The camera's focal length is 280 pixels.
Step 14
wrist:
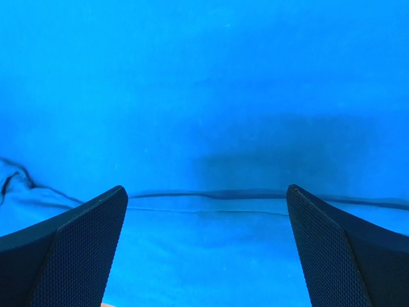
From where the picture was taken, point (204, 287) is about 21.8 centimeters away.
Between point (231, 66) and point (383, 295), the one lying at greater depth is point (231, 66).
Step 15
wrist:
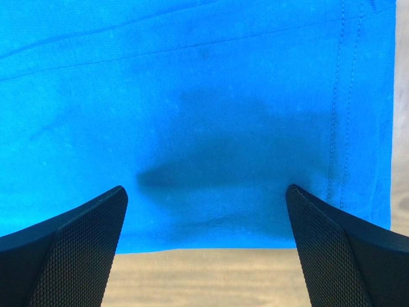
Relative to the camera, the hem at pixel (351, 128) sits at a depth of 13.0 centimeters.
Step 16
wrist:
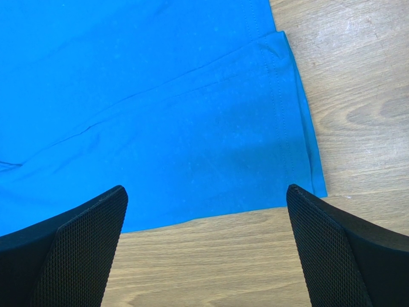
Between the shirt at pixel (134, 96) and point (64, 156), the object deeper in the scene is point (64, 156).
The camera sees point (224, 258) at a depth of 28.2 centimeters.
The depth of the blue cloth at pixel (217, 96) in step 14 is 17.3 centimeters.
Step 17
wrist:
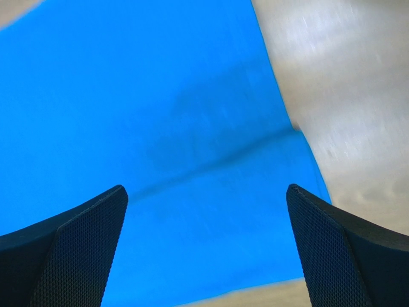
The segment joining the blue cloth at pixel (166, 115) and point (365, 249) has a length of 20.0 centimeters.
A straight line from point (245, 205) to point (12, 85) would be 24.7 centimeters long.
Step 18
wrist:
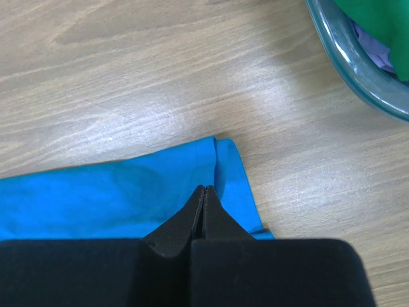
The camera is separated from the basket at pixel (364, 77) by 14.0 centimeters.
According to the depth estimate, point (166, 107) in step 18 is 23.9 centimeters from the camera.
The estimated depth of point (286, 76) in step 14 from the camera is 15.5 centimeters.
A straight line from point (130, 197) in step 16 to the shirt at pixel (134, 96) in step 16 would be 10.6 centimeters long.
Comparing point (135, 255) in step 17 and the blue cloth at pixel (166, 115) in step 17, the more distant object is point (135, 255) in step 17.
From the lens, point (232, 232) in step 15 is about 17.0 centimeters away.
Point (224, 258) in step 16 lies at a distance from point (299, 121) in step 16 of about 15.7 centimeters.
